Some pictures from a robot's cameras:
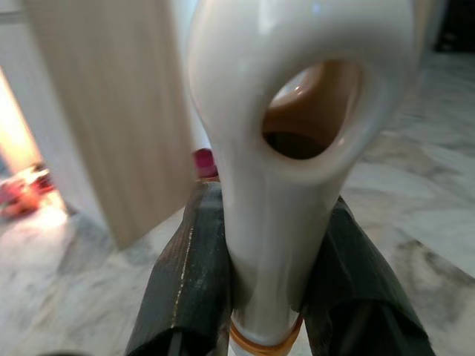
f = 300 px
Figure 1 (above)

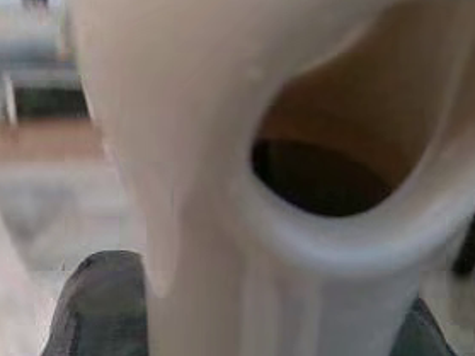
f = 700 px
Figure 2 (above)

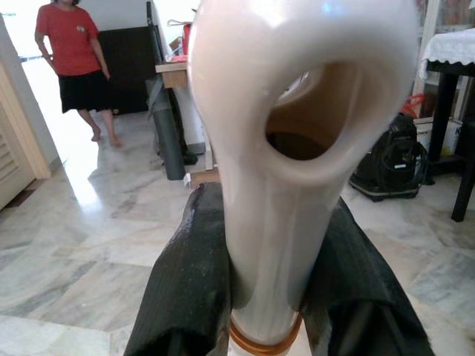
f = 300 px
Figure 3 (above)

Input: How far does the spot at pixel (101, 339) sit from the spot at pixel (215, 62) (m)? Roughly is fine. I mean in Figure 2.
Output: 0.03
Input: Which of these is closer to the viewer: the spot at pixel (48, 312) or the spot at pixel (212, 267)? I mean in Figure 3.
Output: spot at pixel (212, 267)
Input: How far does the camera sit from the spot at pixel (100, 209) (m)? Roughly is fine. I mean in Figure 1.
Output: 1.01
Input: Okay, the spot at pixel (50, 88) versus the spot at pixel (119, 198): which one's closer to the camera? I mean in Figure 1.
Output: spot at pixel (50, 88)
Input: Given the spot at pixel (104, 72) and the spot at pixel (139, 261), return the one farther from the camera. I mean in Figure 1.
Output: spot at pixel (139, 261)
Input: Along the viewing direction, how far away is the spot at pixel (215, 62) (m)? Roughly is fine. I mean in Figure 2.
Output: 0.06
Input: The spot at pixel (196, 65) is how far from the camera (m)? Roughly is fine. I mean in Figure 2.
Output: 0.06
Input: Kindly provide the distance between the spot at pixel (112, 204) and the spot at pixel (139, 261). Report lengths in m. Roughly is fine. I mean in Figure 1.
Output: 0.23
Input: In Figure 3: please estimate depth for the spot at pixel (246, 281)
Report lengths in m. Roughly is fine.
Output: 0.07
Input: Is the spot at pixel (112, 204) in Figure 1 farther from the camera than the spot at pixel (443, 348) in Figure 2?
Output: yes
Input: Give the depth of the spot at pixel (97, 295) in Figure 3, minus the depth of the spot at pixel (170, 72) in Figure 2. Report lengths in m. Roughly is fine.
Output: 1.03
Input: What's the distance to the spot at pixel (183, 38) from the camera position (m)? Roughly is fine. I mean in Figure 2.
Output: 0.05
